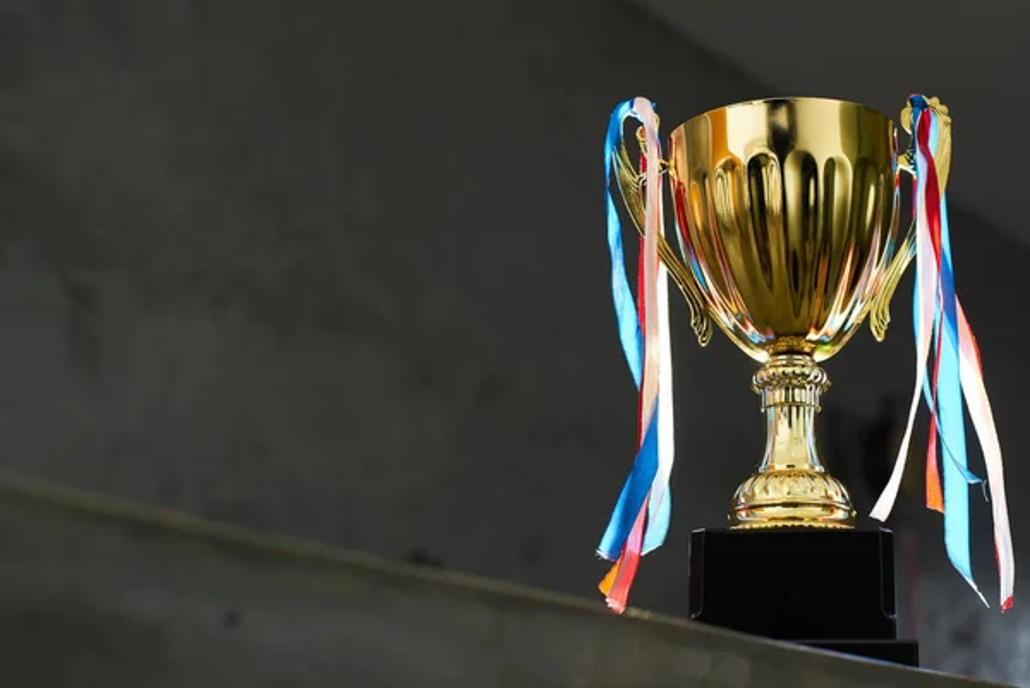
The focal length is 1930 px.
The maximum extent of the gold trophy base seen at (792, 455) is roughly 4.1 in.
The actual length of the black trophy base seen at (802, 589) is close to 4.8 in.
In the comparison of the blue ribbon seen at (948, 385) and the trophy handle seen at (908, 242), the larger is the blue ribbon.
